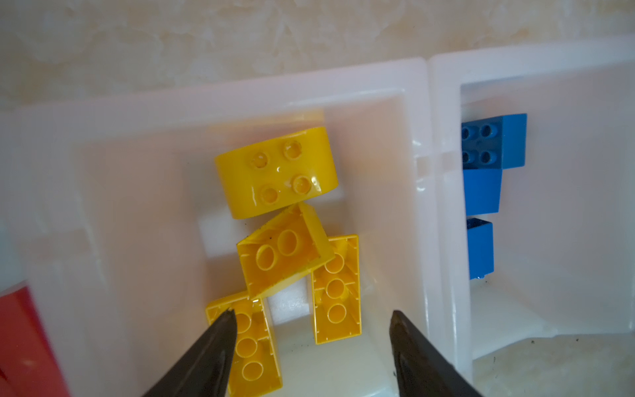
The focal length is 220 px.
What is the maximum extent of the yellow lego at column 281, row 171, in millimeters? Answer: 58 mm
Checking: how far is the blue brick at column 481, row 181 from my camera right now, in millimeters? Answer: 161 mm
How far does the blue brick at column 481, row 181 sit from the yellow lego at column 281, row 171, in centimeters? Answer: 14.8 cm
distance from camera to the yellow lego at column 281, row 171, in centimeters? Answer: 10.7 cm
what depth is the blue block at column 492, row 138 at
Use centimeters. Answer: 14.6 cm
